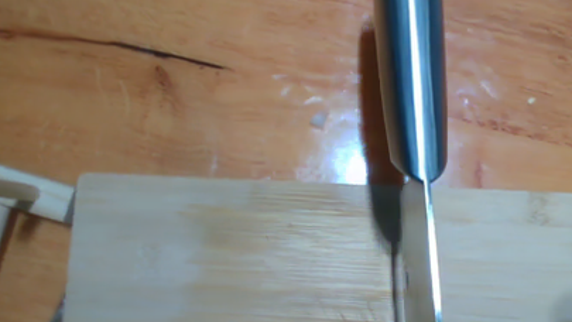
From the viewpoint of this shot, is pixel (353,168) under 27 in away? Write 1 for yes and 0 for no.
1
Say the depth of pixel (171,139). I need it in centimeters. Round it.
Maybe 36 cm.
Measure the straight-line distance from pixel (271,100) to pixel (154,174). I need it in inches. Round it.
Around 3 in, point to point.
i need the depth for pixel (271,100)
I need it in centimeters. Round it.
I'd say 36 cm.
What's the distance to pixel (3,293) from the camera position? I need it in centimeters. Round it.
36 cm or so.
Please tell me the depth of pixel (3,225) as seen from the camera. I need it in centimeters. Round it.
I'd say 36 cm.
